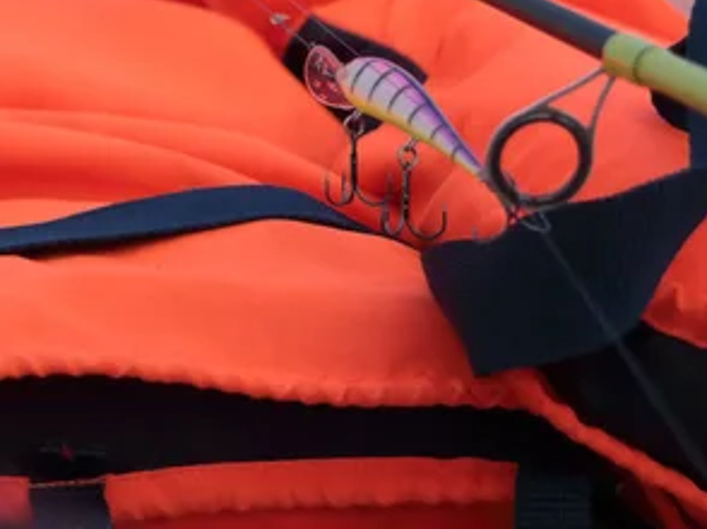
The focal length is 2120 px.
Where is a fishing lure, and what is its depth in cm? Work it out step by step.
Position in the image: (388, 109)
Opposite edges: (323, 46), (446, 229)
Size in pixels = √((446 - 323)² + (229 - 46)²) = 220 px
Real size ≈ 6.2 cm
Depth = focal length × real size / size in pixels = 2120 × 6.2 / 220 = 59.7 cm
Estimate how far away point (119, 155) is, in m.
0.803
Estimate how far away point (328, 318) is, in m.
0.640
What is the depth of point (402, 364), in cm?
62.5
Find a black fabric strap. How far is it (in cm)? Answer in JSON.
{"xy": [49, 244], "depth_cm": 70.6}
